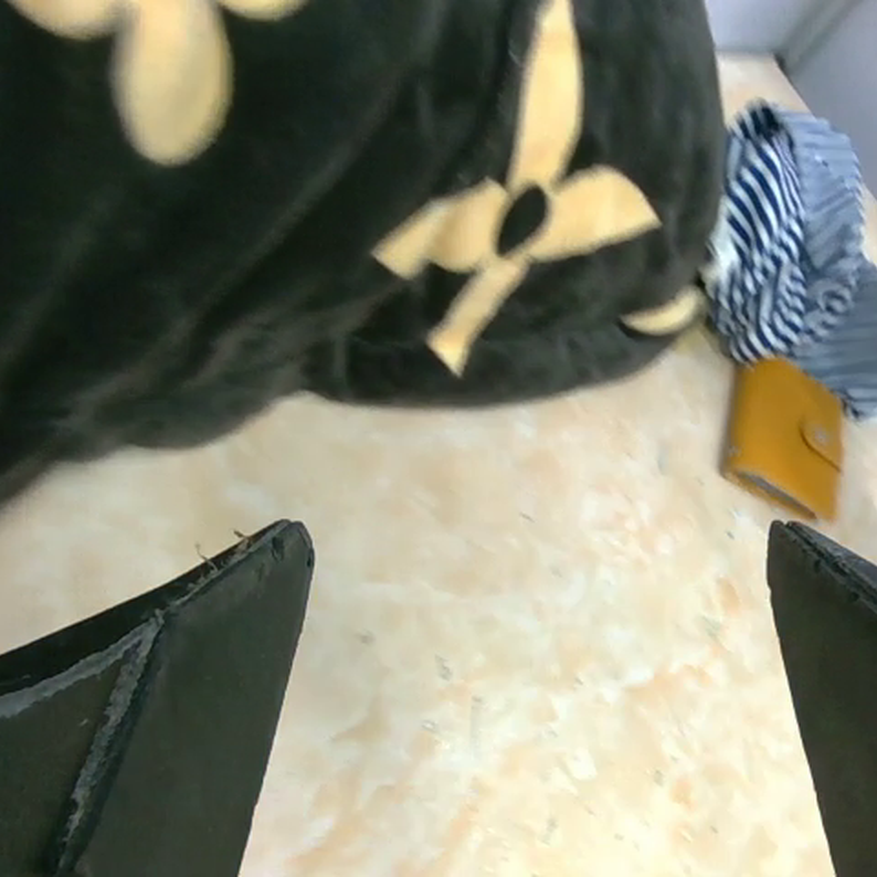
The side of the gripper that the black plush blanket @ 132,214 is on is the left.
In the pointing direction, the distance still to close between the jaws and the tan-orange card holder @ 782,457 is 22.5cm.
Measured along the approach axis, the fingertips are short of the black plush blanket by 11.0cm.
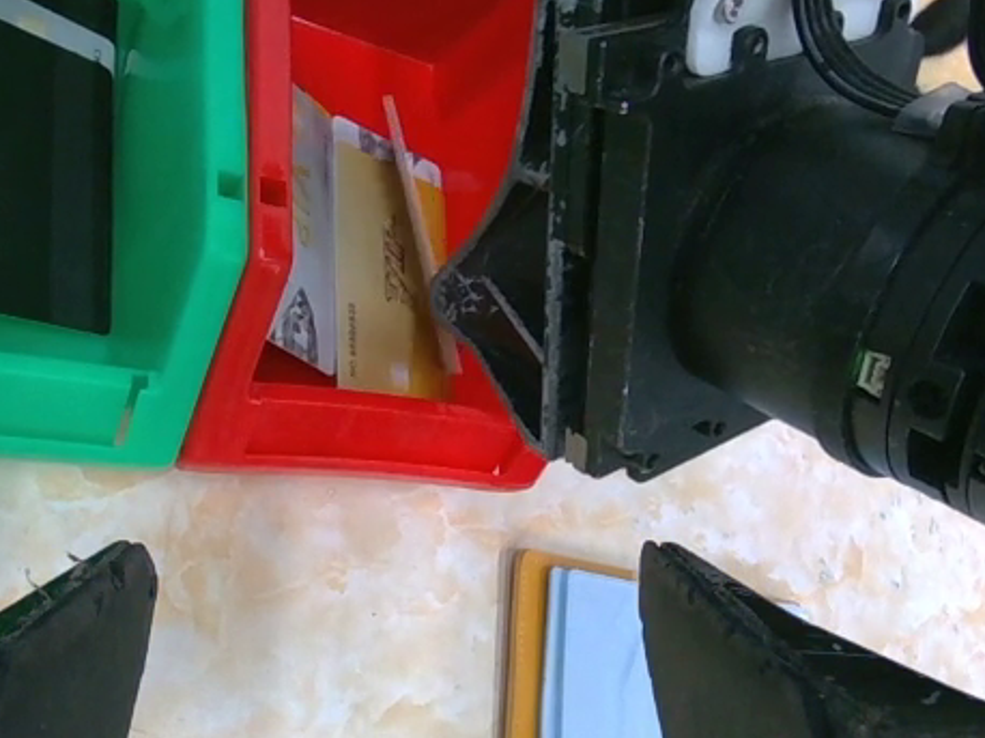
In the pointing direction, the distance still to close between the jaws and the yellowish card @ 388,364 is 13.6cm.
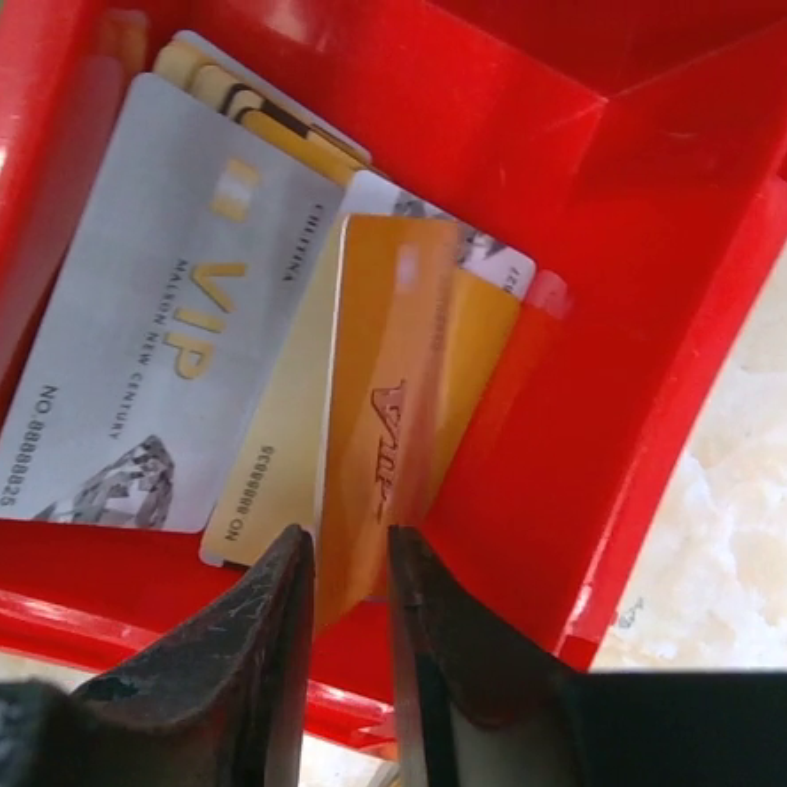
In the pointing direction, the distance still to close between the jaws and the card @ 208,217 is 4.7cm.
